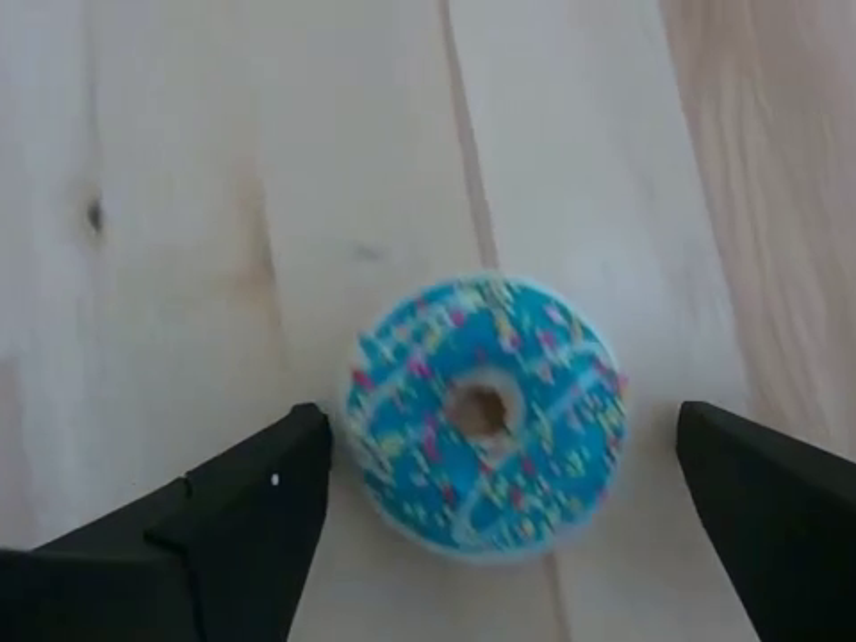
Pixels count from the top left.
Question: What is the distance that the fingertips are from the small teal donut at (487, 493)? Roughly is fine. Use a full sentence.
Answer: From the end effector fingertips to the small teal donut at (487, 493) it is 2 centimetres.

